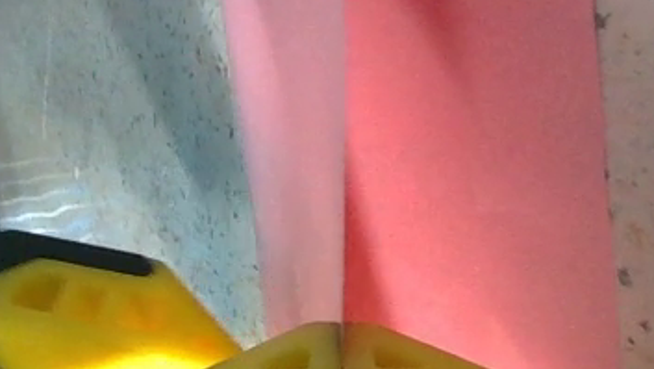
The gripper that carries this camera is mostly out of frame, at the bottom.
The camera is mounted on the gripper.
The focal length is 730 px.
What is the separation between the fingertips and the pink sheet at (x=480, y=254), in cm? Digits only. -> 2.7
